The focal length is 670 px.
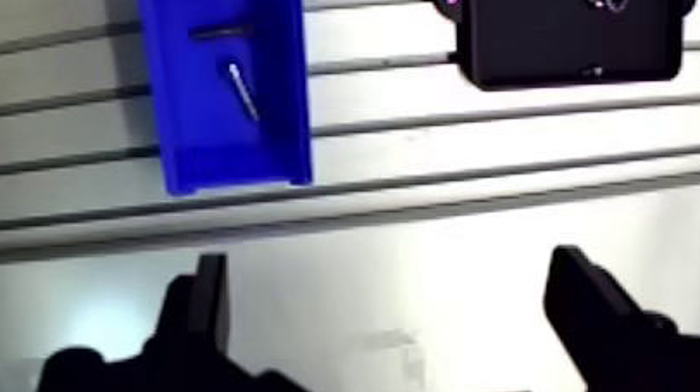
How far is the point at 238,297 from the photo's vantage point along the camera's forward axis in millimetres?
559

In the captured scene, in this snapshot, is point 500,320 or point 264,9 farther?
point 500,320

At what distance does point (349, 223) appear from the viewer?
0.549 metres

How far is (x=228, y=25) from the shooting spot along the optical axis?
18.53 inches

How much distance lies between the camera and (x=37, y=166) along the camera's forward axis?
1.645 feet

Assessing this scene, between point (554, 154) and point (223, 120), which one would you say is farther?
point (554, 154)

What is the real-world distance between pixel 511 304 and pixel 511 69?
0.219 meters

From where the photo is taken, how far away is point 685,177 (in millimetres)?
583

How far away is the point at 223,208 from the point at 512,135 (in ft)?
0.811

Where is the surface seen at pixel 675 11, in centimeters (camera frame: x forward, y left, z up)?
(50.5, -28.3, 15.5)

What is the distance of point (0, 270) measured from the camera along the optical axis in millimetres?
513

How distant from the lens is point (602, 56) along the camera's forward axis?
52.0cm

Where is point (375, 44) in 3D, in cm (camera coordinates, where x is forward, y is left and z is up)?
(49.7, -2.0, 11.5)

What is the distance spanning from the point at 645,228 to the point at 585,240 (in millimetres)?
67

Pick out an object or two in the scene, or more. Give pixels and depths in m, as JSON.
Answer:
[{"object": "dark bolt", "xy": [225, 30], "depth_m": 0.464}, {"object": "short stem", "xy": [597, 0], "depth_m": 0.493}, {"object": "blue bin", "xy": [226, 156], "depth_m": 0.498}, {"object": "black tray", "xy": [562, 54], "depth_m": 0.515}, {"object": "pale bolt", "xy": [242, 88], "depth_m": 0.483}, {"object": "slotted counter", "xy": [409, 256], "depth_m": 0.563}]

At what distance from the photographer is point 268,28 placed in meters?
0.471

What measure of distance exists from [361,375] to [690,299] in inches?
14.13
